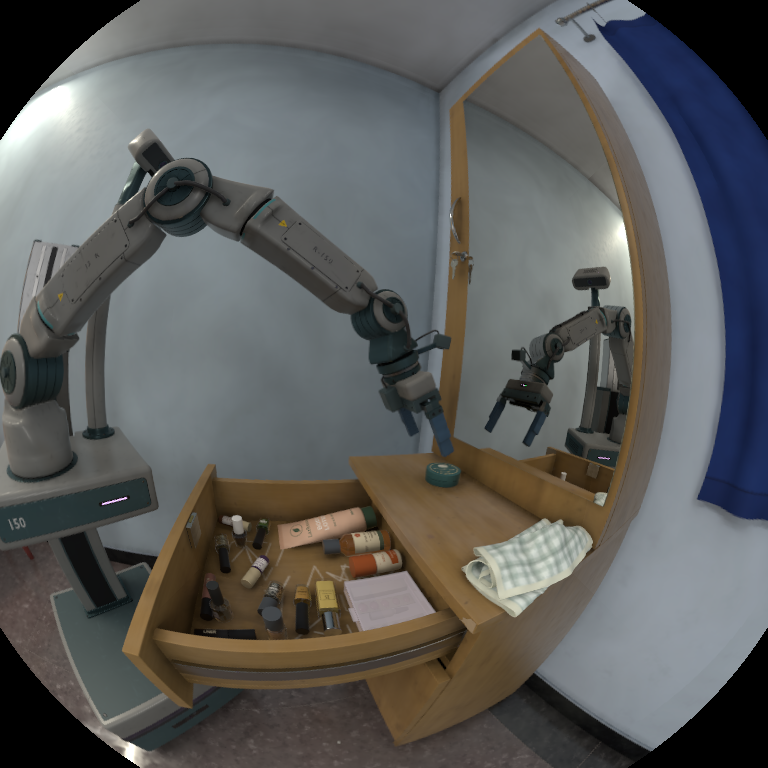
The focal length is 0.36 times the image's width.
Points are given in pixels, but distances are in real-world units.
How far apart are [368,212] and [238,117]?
0.78 m

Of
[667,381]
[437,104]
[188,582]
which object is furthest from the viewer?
[437,104]

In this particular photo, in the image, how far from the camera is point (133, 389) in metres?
0.68

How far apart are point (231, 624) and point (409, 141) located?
1.73 meters

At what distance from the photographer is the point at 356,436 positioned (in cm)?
105.6

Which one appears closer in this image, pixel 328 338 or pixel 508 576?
pixel 508 576

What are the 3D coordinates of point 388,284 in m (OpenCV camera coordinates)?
(0.018, -0.394, 1.037)

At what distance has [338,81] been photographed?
2.534 ft

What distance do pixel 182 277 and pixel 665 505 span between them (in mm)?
1461

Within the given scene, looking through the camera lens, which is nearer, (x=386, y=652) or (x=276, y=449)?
(x=386, y=652)

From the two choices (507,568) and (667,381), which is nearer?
(507,568)

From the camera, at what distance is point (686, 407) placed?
291mm

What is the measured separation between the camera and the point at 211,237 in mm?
736

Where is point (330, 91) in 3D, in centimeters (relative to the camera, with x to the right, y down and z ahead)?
(-26.4, -144.3, 77.4)

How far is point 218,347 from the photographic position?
80.8cm

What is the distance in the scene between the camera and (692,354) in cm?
28.0

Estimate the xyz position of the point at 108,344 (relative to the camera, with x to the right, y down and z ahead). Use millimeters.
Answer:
(-980, -141, 614)

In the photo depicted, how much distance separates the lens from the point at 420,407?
0.40 m

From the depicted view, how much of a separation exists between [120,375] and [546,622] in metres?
1.31

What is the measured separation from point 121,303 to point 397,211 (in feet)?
3.78

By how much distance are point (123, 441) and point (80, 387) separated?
2.029 ft

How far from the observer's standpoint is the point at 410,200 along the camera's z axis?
1.03m

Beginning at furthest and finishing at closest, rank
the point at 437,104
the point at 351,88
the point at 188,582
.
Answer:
1. the point at 437,104
2. the point at 351,88
3. the point at 188,582
